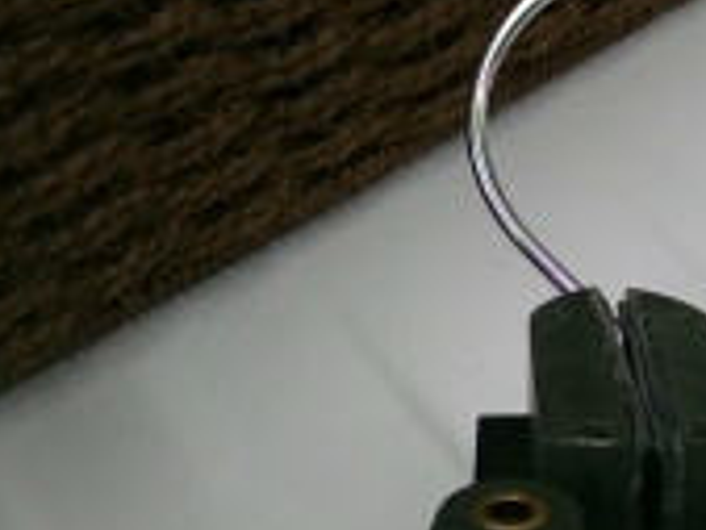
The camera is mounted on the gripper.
Prompt: Need depth of the surface at (248, 323) from the camera. (Unit: centimetres) Return JSON.
Response: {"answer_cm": 20.9}

Prompt: What distance is there between the surface at (695, 456) and the surface at (248, 323)? (Unit: centimetres) Return JSON.
Response: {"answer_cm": 14.5}

Prompt: From this vantage point, how far off is the surface at (632, 131)? (Unit: centimetres) Return JSON.
Response: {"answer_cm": 21.3}

Prompt: What's the camera depth reading for the surface at (428, 269)? (Unit: centimetres) Return JSON.
Response: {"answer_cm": 20.4}

